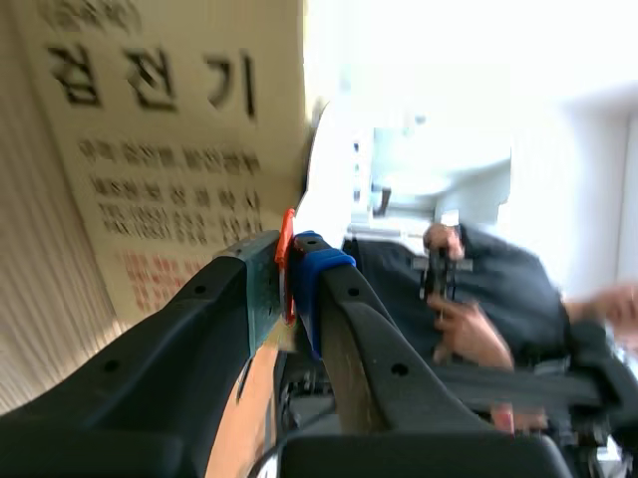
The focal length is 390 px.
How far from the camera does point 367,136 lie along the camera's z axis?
275.4 cm

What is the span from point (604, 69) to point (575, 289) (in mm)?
1344

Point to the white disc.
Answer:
(329, 169)

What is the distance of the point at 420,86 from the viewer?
252.4 cm

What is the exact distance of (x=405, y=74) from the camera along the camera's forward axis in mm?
2403

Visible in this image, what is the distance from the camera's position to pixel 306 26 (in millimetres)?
120

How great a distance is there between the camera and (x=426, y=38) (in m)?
2.012

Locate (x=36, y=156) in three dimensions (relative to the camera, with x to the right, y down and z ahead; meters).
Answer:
(-0.115, -0.032, 0.153)

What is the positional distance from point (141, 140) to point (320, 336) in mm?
108

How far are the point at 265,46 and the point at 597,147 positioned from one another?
306.3cm

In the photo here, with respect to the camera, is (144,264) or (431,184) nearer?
(144,264)

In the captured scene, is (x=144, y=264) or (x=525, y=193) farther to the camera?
(x=525, y=193)

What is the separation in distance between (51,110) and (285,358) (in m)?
0.731

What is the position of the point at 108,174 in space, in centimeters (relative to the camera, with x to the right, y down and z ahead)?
(-9.1, -2.6, 16.3)

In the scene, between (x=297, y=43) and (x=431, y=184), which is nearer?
(x=297, y=43)

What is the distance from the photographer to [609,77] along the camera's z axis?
2.146 meters

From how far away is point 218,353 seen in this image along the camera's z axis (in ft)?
0.283

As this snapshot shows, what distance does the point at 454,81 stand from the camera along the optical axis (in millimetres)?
2416
